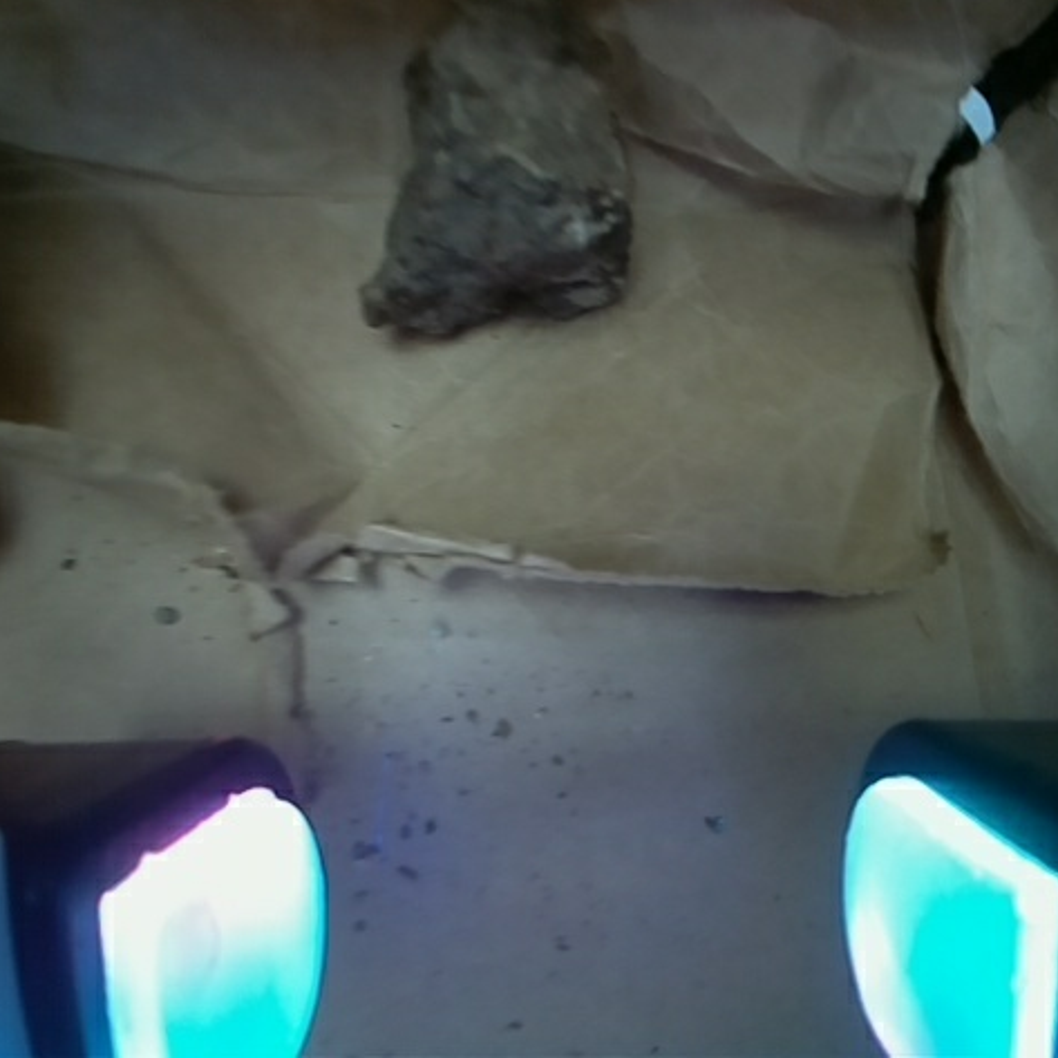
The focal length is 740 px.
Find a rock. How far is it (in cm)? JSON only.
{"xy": [511, 220], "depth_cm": 8.1}
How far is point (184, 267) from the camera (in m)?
0.099
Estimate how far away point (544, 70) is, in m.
0.079
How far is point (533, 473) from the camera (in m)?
0.094
